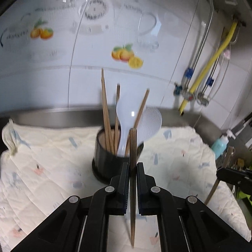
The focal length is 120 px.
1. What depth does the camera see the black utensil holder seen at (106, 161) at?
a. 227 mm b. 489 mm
a.
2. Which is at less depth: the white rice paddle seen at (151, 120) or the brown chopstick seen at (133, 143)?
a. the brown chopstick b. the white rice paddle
a.
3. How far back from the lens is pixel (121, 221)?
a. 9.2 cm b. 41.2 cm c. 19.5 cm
c.
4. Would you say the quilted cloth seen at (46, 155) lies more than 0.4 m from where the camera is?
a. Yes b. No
b.
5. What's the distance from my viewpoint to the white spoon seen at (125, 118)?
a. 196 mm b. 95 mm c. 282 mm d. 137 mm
c.
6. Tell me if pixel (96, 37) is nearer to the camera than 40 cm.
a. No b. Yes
b.
